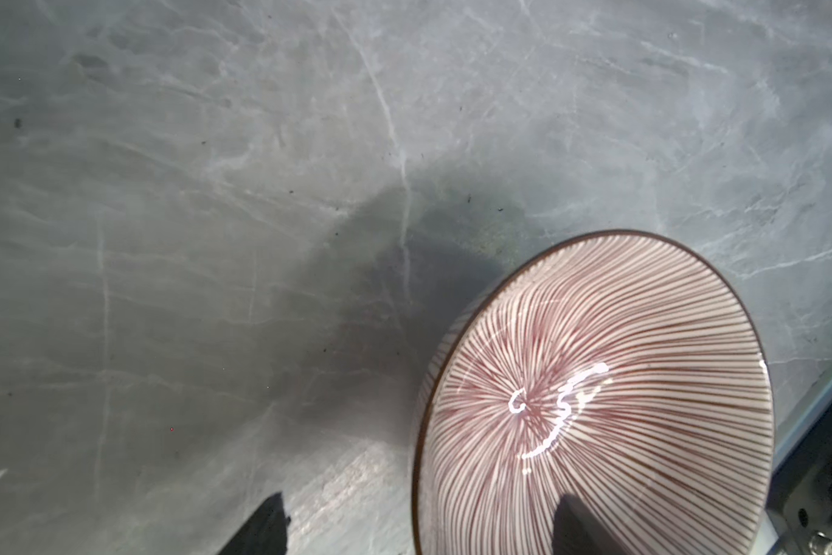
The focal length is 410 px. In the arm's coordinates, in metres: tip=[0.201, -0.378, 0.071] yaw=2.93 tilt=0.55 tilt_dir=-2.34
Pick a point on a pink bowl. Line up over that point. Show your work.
Pink bowl: pixel (599, 401)
Spot straight below the gripper: (405, 498)
Offset right in the picture ≈ 0.082 m
Offset up in the picture ≈ 0.009 m
Picture right, in the arm's axes = (cos(yaw), sin(yaw)) = (cos(2.93), sin(2.93)) = (-0.978, 0.210)
Picture up, in the arm's axes = (-sin(yaw), cos(yaw)) = (-0.210, -0.978)
Move = offset right * picture right + offset up * picture up = 0.082 * (-0.978, 0.210) + 0.009 * (-0.210, -0.978) = (-0.082, 0.008) m
New position = tip + move = (0.201, -0.378) + (-0.082, 0.008) = (0.119, -0.370) m
Distance to move = sqrt((-0.082)^2 + 0.008^2) = 0.082 m
Lined up before the move (within 0.02 m)? 0.082 >= 0.02, so no
